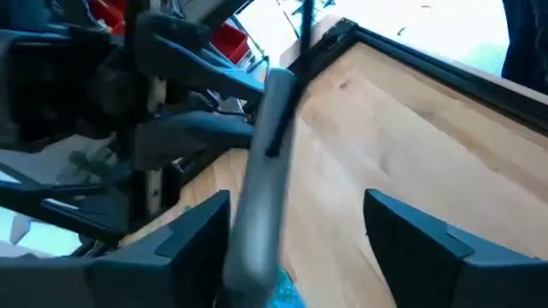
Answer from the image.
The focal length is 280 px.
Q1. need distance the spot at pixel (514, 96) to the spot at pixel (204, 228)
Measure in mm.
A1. 386 mm

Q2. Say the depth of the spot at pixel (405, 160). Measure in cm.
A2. 35.9 cm

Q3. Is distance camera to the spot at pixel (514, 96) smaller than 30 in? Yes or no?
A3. yes

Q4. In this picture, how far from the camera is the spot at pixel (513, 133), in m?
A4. 0.301 m

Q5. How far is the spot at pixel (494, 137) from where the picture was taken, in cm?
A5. 31.1 cm

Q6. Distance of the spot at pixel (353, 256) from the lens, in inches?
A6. 13.0 in

